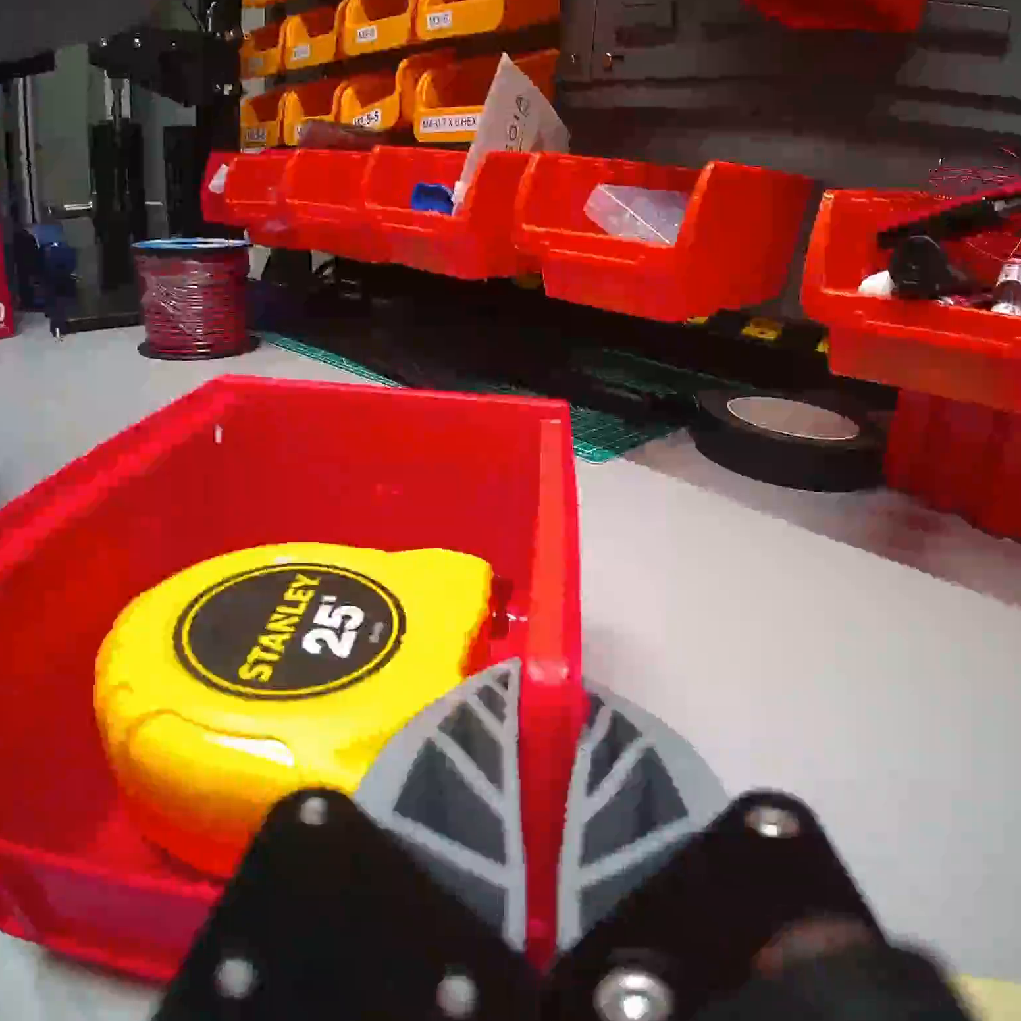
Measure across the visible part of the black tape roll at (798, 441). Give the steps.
Physical span ≈ 10.7 cm
Edge pixels: (693, 440), (884, 441)
Apparent span = √((884 - 693)² + (441 - 440)²) = 191 px
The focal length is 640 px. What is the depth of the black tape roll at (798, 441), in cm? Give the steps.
Depth = focal length · physical span / apparent span = 640 · 10.7 / 191 = 35.9 cm
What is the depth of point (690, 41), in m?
0.41
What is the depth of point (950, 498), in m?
0.32
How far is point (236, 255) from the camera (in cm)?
47.6
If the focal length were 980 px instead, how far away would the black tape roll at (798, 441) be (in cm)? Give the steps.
Depth = focal length · physical span / apparent span = 980 · 10.7 / 191 = 54.9 cm
